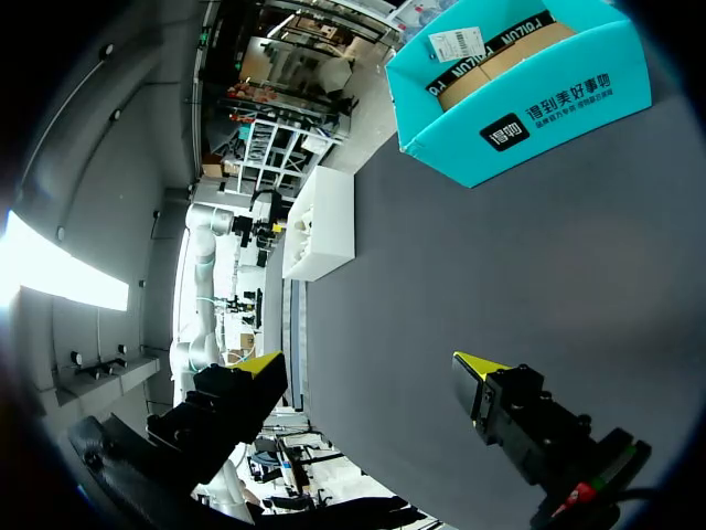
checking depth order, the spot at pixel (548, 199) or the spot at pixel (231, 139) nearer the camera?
the spot at pixel (548, 199)

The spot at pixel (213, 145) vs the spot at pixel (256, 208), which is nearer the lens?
It looks like the spot at pixel (213, 145) is nearer.

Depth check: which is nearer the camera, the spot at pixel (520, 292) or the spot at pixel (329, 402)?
That's the spot at pixel (520, 292).

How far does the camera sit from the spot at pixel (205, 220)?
I'd say 68.5 cm.

